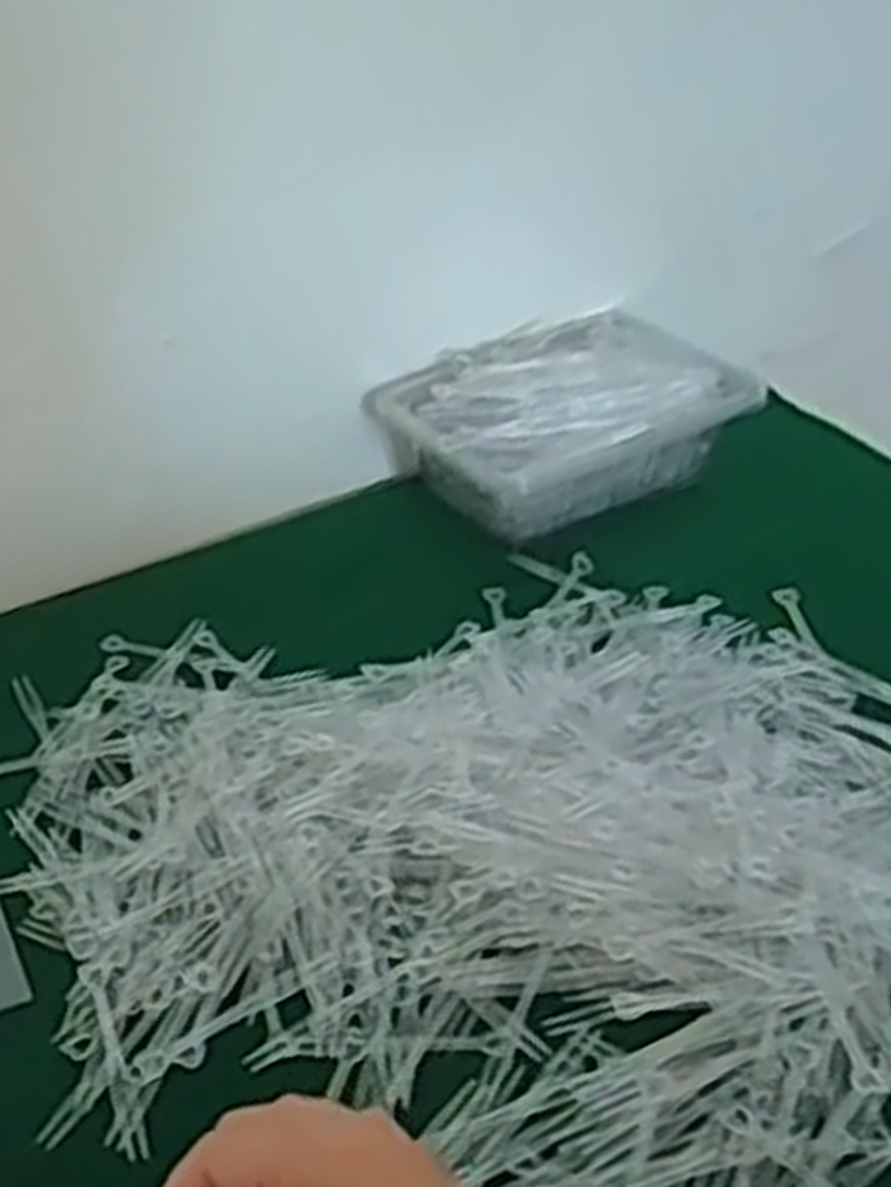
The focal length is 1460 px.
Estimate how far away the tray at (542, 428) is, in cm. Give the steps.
Opposite edges: (433, 493), (746, 371)
Actual size ≈ 18.5 cm
Apparent size = √((746 - 433)² + (493 - 371)²) = 336 px
Depth = focal length × actual size / apparent size = 1460 × 18.5 / 336 = 80.4 cm
